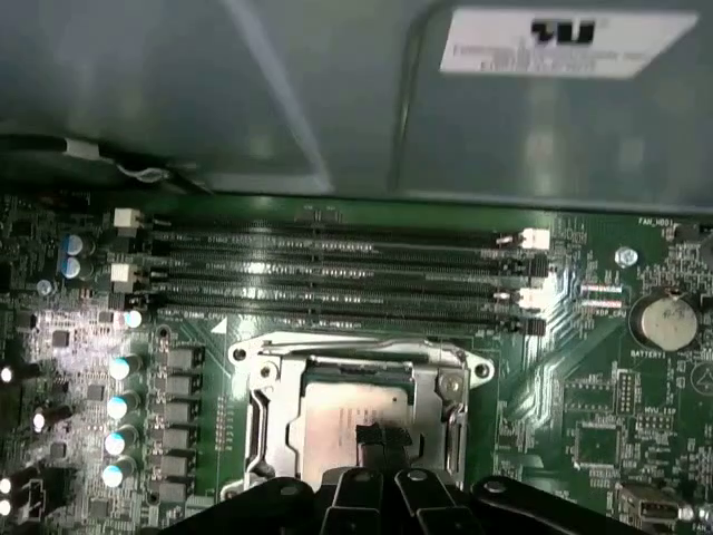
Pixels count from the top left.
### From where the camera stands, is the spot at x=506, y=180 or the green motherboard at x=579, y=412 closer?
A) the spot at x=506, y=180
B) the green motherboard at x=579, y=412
A)

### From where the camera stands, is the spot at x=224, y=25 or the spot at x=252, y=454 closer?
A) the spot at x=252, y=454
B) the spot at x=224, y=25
B)

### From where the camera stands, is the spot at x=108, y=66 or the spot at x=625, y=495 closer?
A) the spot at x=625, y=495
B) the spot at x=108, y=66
B)

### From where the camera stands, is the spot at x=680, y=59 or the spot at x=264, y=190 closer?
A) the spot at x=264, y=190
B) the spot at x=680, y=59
B)

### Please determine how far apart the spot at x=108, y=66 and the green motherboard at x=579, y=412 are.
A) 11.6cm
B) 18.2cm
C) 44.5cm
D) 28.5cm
B)

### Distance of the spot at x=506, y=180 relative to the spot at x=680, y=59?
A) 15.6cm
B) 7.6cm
B)

